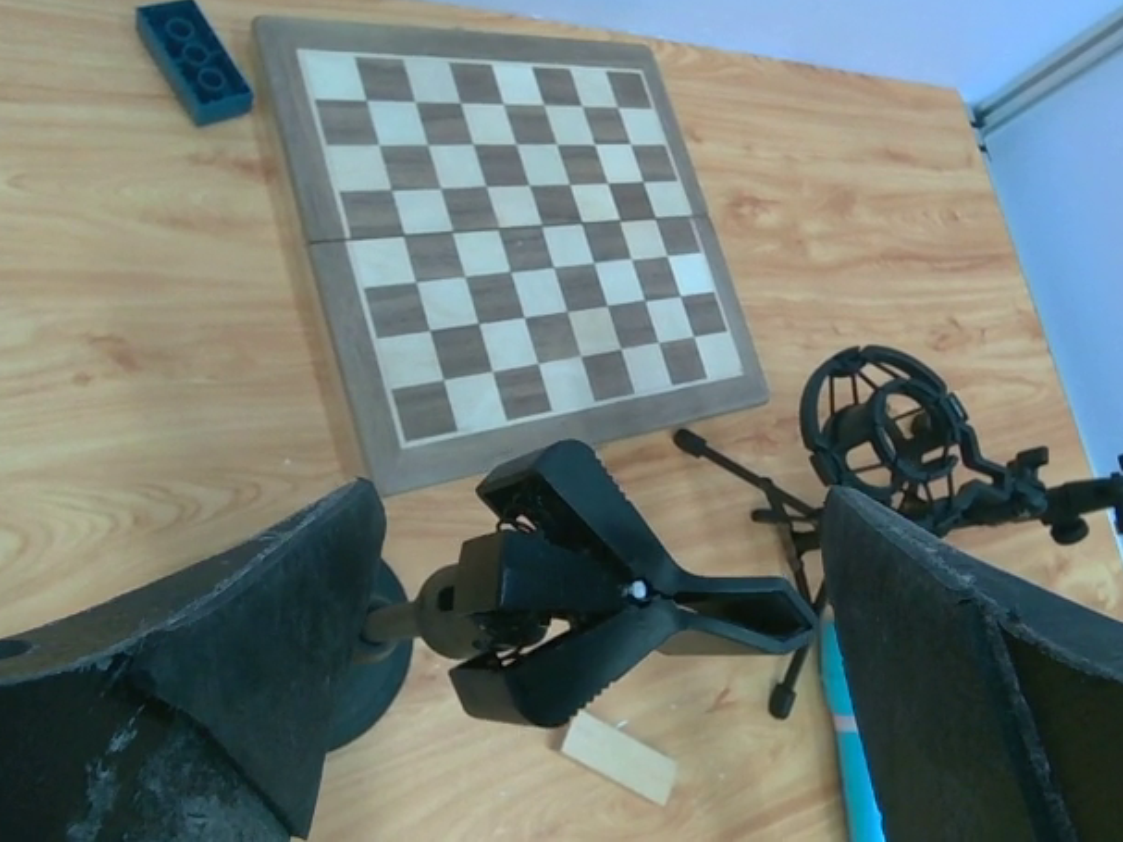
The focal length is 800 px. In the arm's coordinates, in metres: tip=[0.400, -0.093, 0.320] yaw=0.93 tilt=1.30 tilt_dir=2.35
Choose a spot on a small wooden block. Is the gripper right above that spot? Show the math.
Small wooden block: pixel (598, 744)
Spot straight below the gripper: (589, 502)
Gap right in the image: about 0.158 m
Gap up in the image: about -0.053 m
Image right, in the arm's axes = (cos(yaw), sin(yaw)) = (cos(0.93), sin(0.93)) = (0.598, 0.802)
Image up, in the arm's axes = (-sin(yaw), cos(yaw)) = (-0.802, 0.598)
Move = gap right * image right + gap up * image up = 0.158 * (0.598, 0.802) + (-0.053) * (-0.802, 0.598) = (0.137, 0.095) m
Goal = tip + move = (0.400, -0.093) + (0.137, 0.095) = (0.537, 0.002) m
Distance to move = sqrt(0.137^2 + 0.095^2) = 0.167 m
Lined up (within 0.02 m)? 0.167 >= 0.02, so no
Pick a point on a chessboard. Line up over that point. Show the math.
Chessboard: pixel (533, 313)
Spot straight below the gripper: (589, 502)
Gap right in the image: about 0.098 m, ignoring height (the point only appears left of the landing spot because of the viewpoint)
Gap up in the image: about 0.193 m
Image right, in the arm's axes = (cos(yaw), sin(yaw)) = (cos(0.93), sin(0.93)) = (0.598, 0.802)
Image up, in the arm's axes = (-sin(yaw), cos(yaw)) = (-0.802, 0.598)
Move = gap right * image right + gap up * image up = 0.098 * (0.598, 0.802) + 0.193 * (-0.802, 0.598) = (-0.096, 0.194) m
Goal = tip + move = (0.400, -0.093) + (-0.096, 0.194) = (0.304, 0.101) m
Distance to move = sqrt((-0.096)^2 + 0.194^2) = 0.216 m
Lined up before the move (within 0.02 m)? 0.216 >= 0.02, so no
